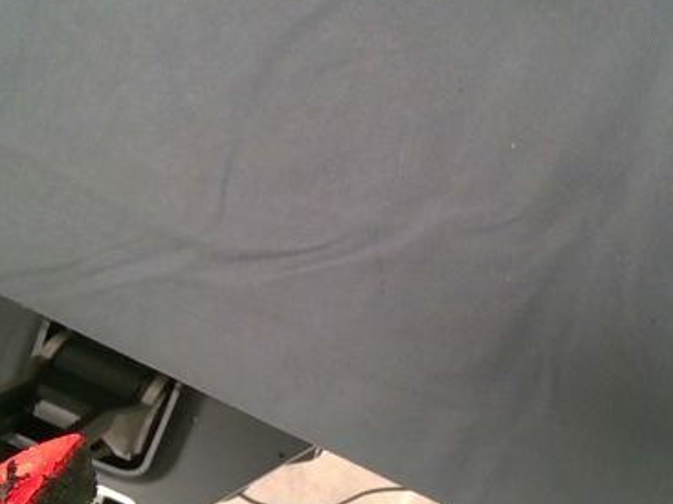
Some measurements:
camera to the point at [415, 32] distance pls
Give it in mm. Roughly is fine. 284 mm
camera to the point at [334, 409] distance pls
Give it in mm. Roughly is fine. 325 mm
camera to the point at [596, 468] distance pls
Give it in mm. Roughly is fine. 318 mm
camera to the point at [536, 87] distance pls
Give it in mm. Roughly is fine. 284 mm
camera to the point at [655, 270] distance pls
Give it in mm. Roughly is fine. 295 mm
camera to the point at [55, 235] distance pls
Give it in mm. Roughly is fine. 319 mm
